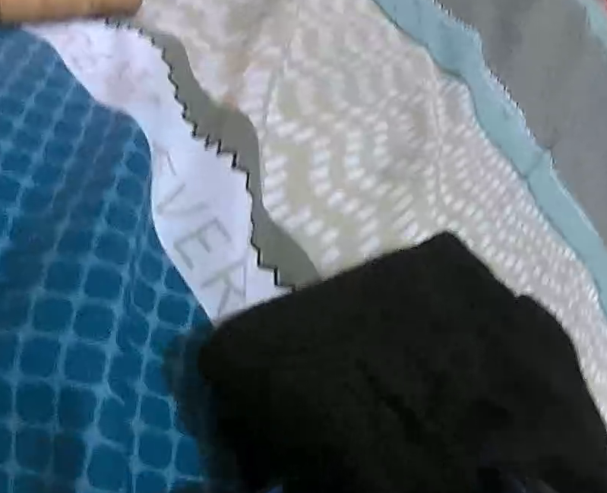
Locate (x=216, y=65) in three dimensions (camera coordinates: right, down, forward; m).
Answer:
(-0.038, -0.075, 0.226)

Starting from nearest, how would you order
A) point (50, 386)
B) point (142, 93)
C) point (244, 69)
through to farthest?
1. point (50, 386)
2. point (142, 93)
3. point (244, 69)

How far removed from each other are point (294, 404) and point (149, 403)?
0.038 meters

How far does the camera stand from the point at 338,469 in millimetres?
128

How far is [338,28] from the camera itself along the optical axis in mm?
335

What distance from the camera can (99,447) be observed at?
124 millimetres

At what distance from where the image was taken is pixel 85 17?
216 mm

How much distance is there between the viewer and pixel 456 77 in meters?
0.408

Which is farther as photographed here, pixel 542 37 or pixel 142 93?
pixel 542 37

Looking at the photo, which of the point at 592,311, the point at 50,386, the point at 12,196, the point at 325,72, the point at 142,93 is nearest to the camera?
the point at 50,386

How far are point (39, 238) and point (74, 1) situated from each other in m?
0.121

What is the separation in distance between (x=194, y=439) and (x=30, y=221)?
0.256 feet

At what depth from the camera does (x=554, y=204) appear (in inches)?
16.01

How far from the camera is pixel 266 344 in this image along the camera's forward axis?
148mm

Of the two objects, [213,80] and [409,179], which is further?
[409,179]

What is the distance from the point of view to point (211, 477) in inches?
5.43

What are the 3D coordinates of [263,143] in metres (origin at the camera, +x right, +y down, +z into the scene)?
(-0.016, -0.040, 0.219)

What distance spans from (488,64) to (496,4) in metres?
0.093

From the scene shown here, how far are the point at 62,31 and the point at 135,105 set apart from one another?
62 millimetres

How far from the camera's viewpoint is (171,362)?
0.150m

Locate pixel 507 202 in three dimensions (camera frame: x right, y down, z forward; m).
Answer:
(0.129, -0.031, 0.347)

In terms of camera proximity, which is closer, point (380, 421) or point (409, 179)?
point (380, 421)

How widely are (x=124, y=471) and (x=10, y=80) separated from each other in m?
0.138
